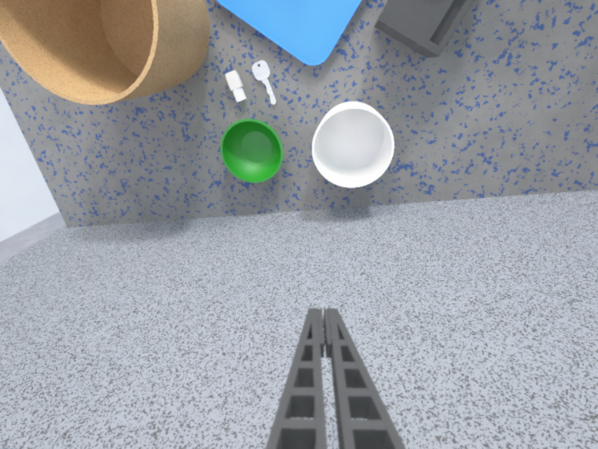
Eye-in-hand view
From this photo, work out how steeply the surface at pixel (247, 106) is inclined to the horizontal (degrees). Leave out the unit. 0
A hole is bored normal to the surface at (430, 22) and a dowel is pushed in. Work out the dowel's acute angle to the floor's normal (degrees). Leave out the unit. 0
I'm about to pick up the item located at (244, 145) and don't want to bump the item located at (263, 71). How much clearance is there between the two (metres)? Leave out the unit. 0.028
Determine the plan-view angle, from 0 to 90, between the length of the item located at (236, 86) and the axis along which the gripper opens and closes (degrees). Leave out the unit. 69
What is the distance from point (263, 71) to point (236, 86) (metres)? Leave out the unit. 0.039
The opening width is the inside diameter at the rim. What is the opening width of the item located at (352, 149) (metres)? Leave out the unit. 0.089
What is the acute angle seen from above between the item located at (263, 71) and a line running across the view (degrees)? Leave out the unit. 69
